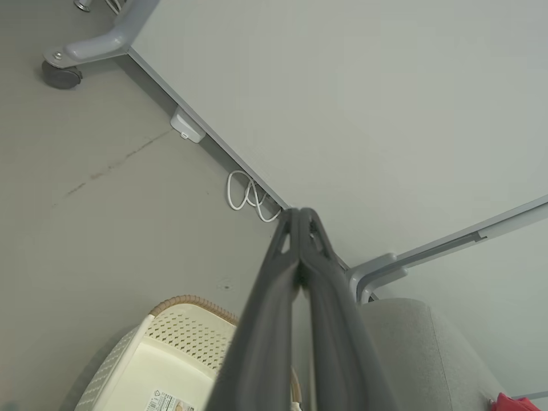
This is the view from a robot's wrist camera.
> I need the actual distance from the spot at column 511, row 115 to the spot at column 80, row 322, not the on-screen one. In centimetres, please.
around 91.4 centimetres
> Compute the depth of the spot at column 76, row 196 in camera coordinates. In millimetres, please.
around 528 millimetres
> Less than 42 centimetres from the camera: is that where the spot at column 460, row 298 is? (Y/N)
N
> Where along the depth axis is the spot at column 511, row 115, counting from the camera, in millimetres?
around 554 millimetres
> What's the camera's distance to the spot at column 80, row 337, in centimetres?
around 44.0 centimetres
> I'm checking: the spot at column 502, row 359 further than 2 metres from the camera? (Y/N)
N
